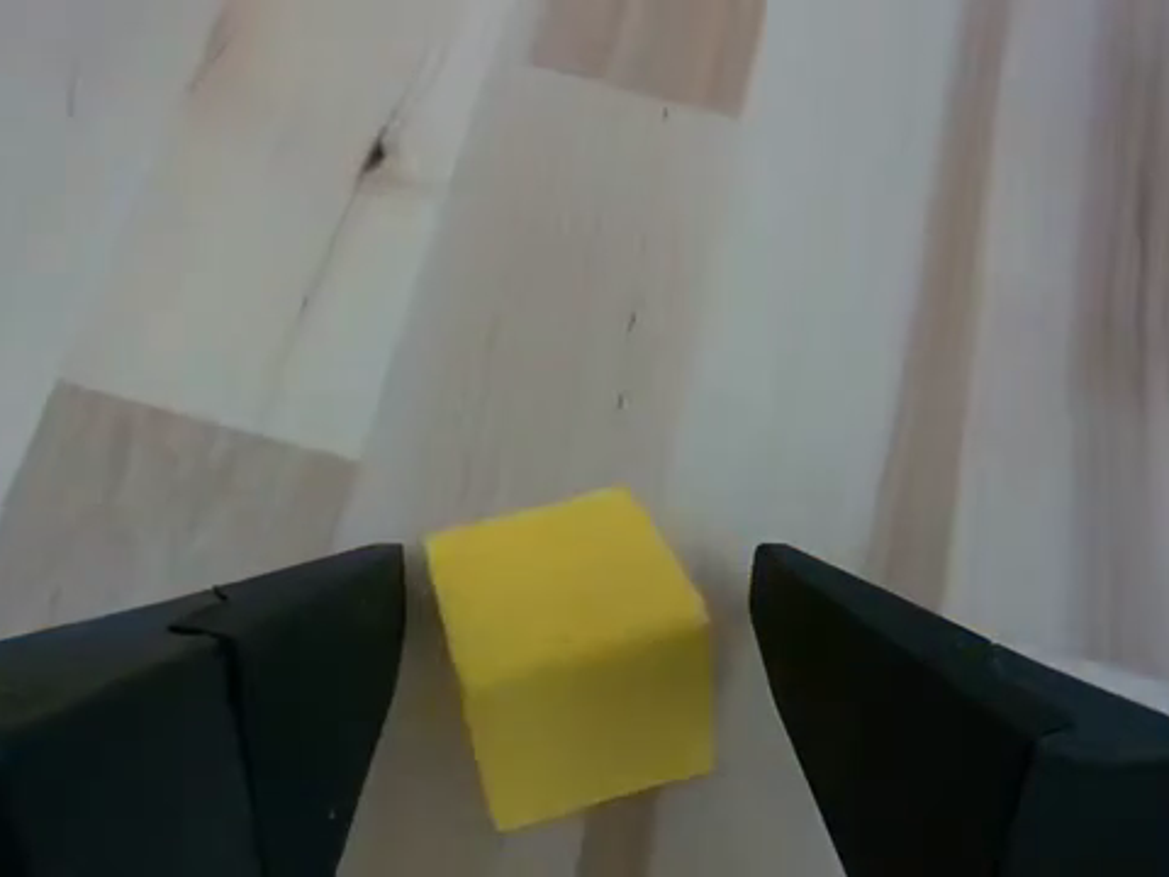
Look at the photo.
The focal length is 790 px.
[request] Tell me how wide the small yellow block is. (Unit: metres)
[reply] 0.030 meters
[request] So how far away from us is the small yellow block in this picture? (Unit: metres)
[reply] 0.094 meters
